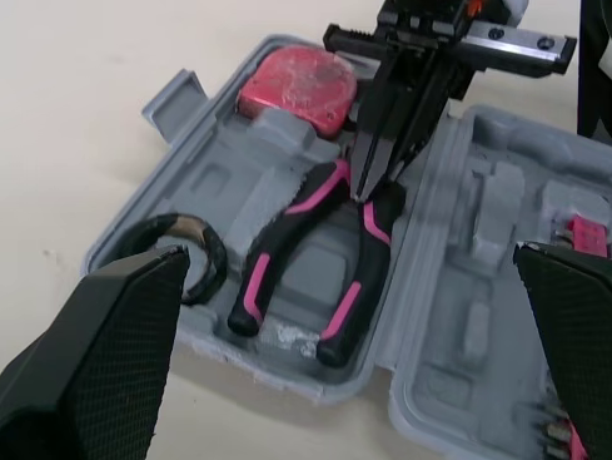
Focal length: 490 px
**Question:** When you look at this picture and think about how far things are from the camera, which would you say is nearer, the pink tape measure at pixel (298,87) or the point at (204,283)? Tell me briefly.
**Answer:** Looks like the point at (204,283).

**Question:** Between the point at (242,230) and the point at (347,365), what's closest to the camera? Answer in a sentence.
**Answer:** The closer one is the point at (347,365).

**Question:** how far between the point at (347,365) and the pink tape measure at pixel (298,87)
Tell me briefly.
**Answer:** Best guess: 6.3 inches.

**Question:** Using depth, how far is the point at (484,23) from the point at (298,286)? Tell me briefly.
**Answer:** Around 5.3 inches.

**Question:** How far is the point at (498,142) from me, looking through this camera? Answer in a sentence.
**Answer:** I'd say 11.1 inches.

